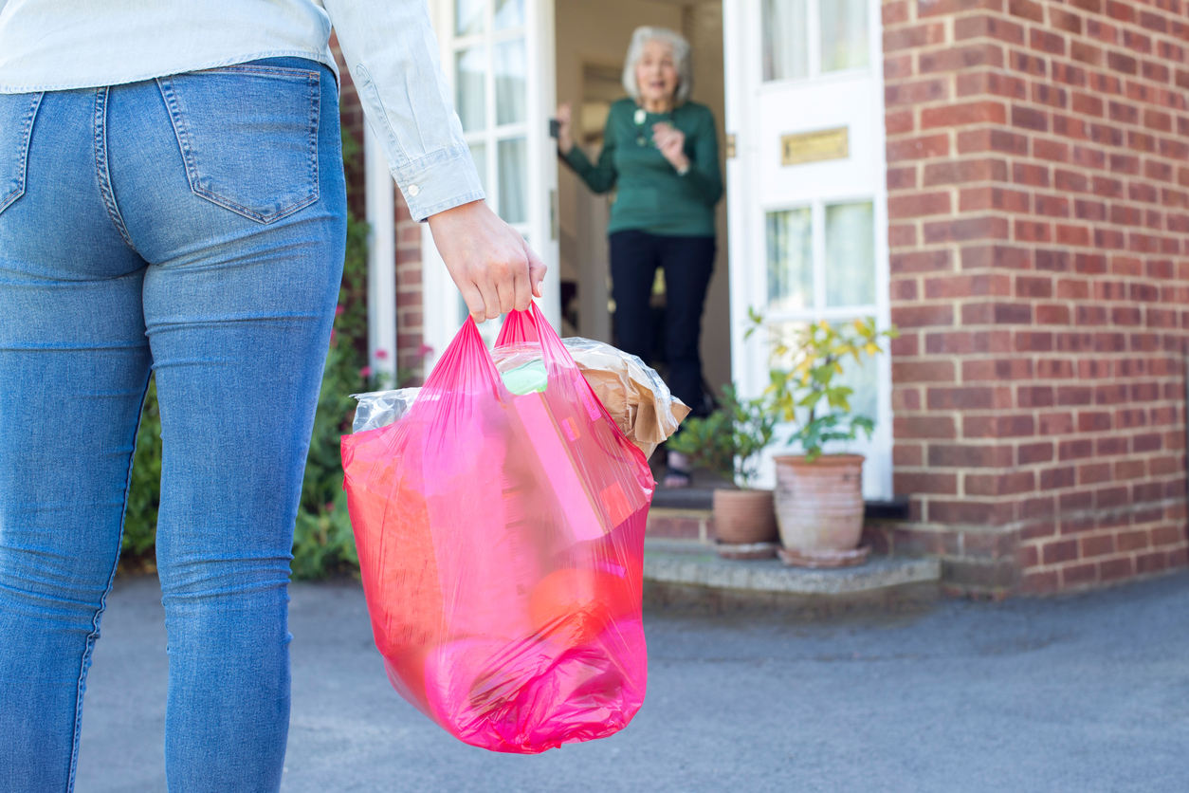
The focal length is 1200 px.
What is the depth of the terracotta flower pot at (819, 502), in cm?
389.6
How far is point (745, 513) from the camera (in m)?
4.113
